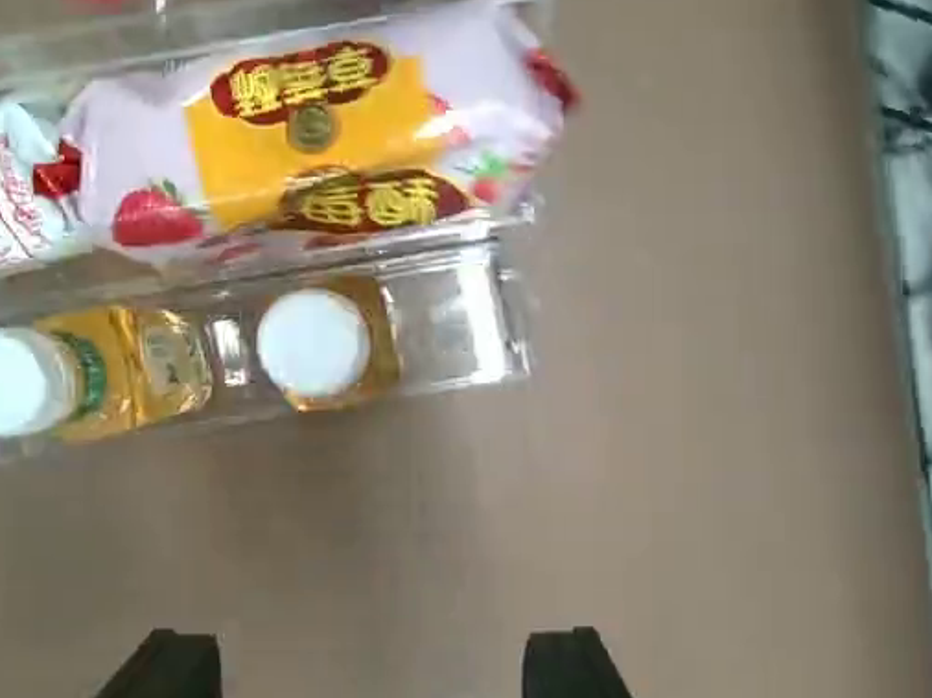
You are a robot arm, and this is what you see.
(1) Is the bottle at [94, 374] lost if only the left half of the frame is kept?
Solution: no
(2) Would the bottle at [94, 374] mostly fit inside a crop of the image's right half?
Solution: no
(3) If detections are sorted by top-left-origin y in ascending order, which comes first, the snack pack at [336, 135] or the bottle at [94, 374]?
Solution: the snack pack
